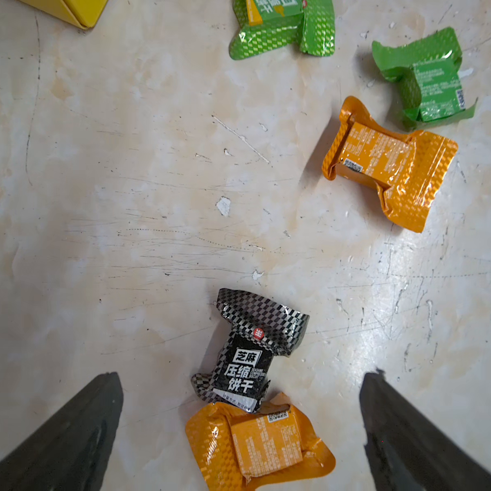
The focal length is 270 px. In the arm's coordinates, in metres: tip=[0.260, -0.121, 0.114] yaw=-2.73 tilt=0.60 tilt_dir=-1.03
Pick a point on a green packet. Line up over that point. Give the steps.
Green packet: pixel (420, 65)
Where the gripper would land: (245, 333)
Offset right in the image ≈ 0.125 m
Offset up in the image ≈ 0.174 m
Image right, in the arm's axes = (cos(yaw), sin(yaw)) = (cos(-2.73), sin(-2.73)) = (-0.916, -0.400)
Image up, in the arm's axes = (-sin(yaw), cos(yaw)) = (0.400, -0.916)
Move = offset right * image right + offset up * image up = 0.125 * (-0.916, -0.400) + 0.174 * (0.400, -0.916) = (-0.045, -0.209) m
New position = tip + move = (0.260, -0.121) + (-0.045, -0.209) = (0.215, -0.330) m
Length of the move = sqrt((-0.045)^2 + (-0.209)^2) = 0.214 m
Lined up already (within 0.02 m)? 0.214 >= 0.02, so no
